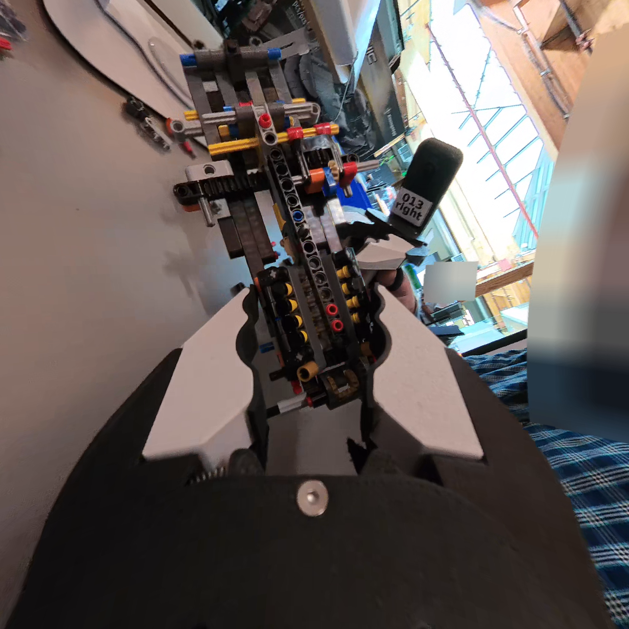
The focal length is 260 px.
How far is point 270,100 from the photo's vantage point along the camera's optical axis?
0.149 meters

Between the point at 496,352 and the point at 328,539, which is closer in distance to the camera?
the point at 328,539

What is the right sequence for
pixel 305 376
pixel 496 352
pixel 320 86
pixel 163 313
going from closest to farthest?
pixel 305 376 < pixel 163 313 < pixel 320 86 < pixel 496 352

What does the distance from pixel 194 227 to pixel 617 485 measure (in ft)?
1.238

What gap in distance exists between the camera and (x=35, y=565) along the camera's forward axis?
0.146 ft

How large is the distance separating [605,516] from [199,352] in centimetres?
29.0

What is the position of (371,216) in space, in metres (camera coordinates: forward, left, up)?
(0.275, -0.060, 0.102)

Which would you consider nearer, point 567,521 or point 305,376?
point 567,521

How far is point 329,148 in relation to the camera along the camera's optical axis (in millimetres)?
140

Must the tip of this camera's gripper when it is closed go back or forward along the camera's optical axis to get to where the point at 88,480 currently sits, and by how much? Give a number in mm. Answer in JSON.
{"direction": "back", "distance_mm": 96}

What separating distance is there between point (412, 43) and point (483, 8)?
6.590ft

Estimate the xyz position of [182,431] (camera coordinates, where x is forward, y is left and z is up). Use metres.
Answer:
(0.064, 0.032, -0.029)

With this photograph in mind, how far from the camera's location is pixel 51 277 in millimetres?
118

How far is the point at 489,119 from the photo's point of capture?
15.396 ft

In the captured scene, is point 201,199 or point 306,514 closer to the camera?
point 306,514

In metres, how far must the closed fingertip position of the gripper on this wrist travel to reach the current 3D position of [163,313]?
0.092

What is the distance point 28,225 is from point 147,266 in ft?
0.171

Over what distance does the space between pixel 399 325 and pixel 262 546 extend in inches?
3.07

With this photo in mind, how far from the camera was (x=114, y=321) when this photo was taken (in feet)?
0.435

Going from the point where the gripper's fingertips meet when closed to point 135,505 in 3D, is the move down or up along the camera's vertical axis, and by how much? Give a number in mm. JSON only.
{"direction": "down", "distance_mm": 53}

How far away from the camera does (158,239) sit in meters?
0.178

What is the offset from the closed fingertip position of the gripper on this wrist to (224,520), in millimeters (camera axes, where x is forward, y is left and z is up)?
(-105, 16, -52)

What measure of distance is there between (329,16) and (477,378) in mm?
347

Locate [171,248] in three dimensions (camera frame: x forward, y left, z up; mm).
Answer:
(184, 100, 46)

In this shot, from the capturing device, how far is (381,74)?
0.575 m

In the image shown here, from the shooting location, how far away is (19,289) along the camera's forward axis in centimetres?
10.7

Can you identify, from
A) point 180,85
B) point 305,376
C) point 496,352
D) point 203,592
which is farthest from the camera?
point 496,352
